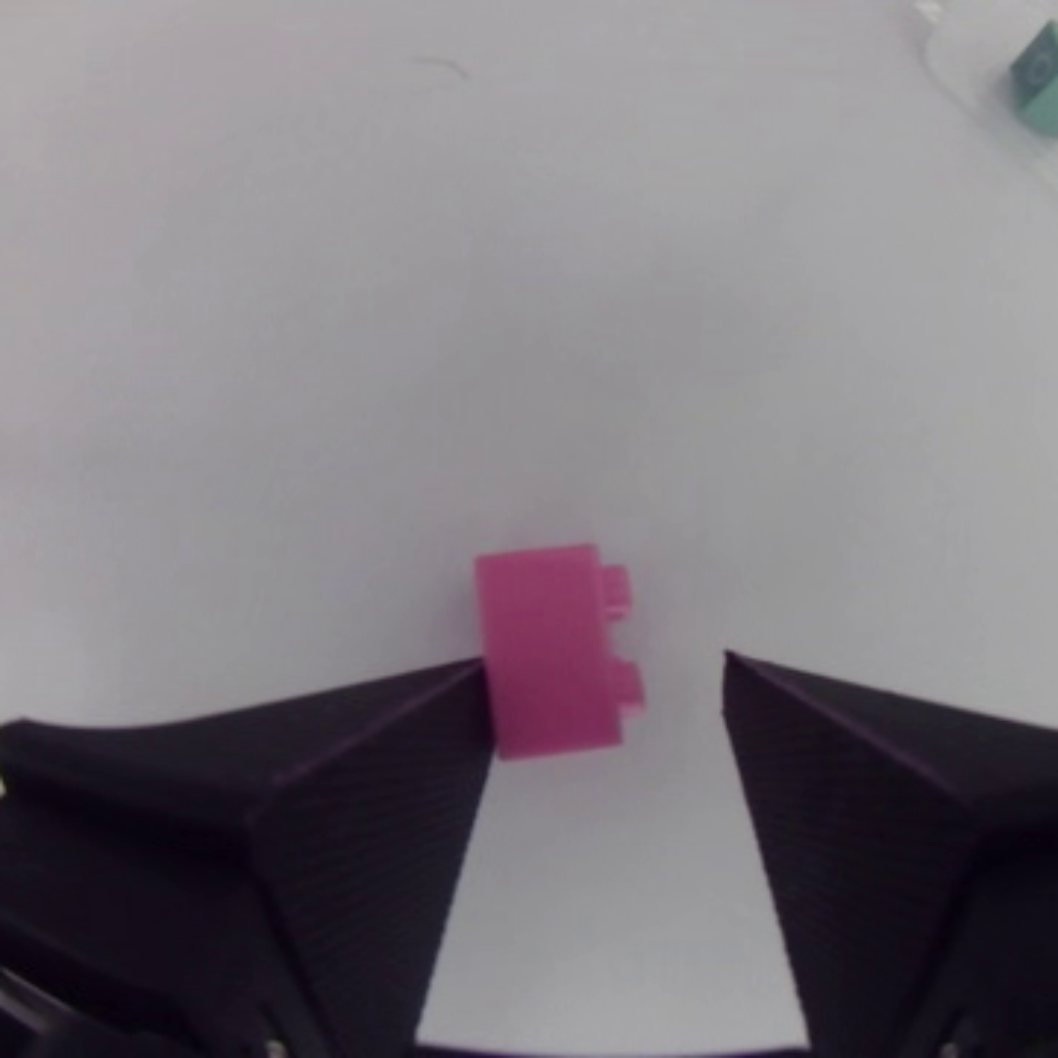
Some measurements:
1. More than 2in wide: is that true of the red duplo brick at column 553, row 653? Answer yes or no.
No
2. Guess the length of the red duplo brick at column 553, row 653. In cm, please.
3.6cm
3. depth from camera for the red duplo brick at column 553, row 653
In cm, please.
11.2cm
